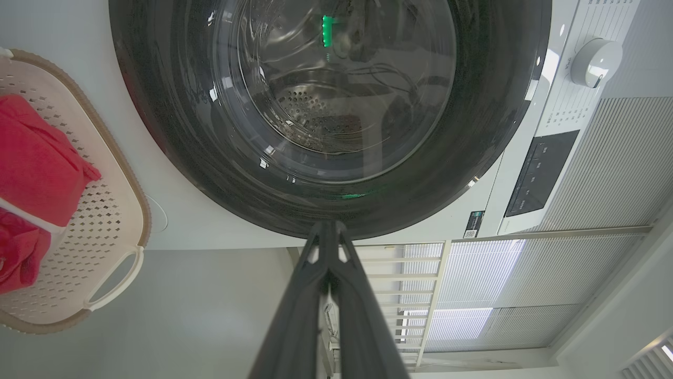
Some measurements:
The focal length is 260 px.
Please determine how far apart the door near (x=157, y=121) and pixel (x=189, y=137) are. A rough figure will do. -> Approx. 4 centimeters
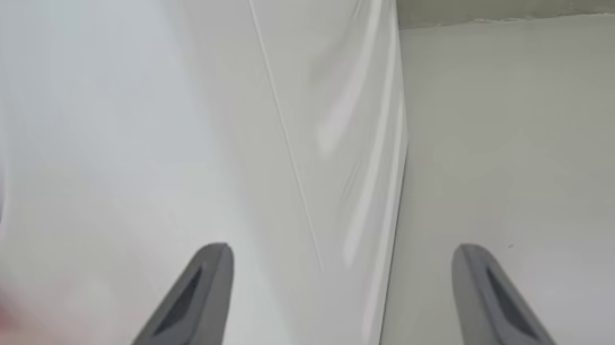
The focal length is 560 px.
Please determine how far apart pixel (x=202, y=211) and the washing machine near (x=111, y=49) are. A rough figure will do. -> Approx. 7 centimeters
